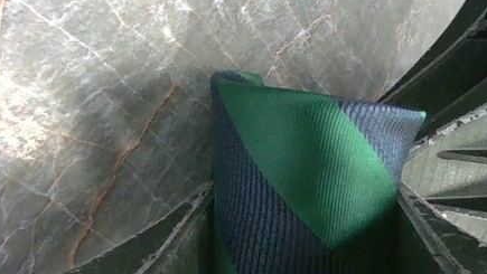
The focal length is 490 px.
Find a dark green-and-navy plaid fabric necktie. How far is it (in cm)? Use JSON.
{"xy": [311, 148], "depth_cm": 10.5}
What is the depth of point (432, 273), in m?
0.088
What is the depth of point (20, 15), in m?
0.113
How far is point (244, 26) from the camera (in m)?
0.169
